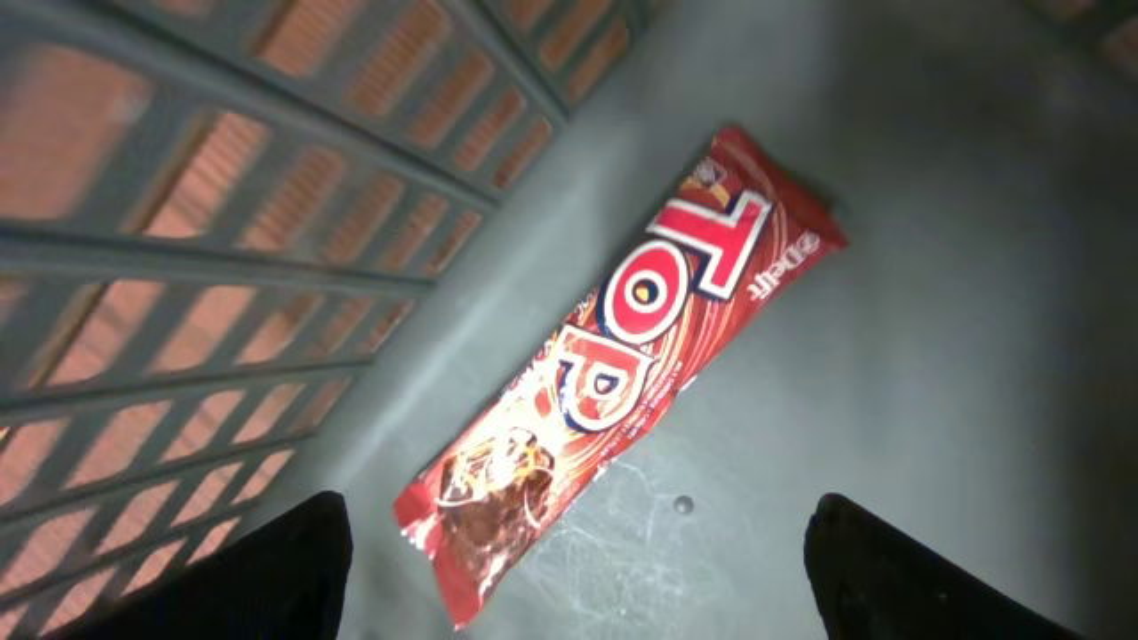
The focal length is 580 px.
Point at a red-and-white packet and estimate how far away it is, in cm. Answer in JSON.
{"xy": [740, 233], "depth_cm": 17.1}
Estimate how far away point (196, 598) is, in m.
0.061
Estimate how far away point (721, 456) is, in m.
0.196
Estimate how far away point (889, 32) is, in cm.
17.8
